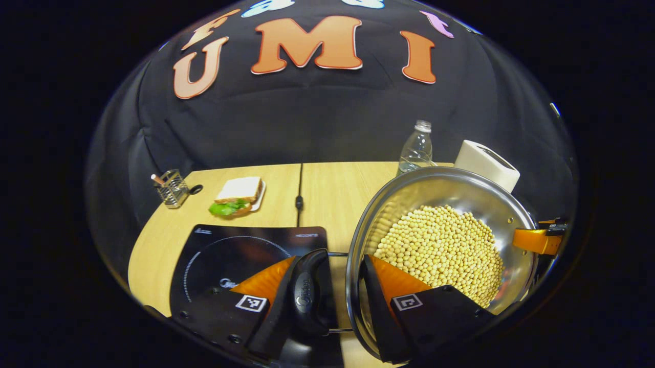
What distance separates pixel [392, 167] from the camera in centimeters? Leave out the unit.
=> 52.9
Find the flat black induction cooktop and give the pixel. If it isn't there, say "n/a".
=> [231, 250]
camera to pixel [315, 104] longer than camera to the round stainless-steel pot at [445, 194]? Reply YES or NO. If it isn't there, say "n/a".
=> YES
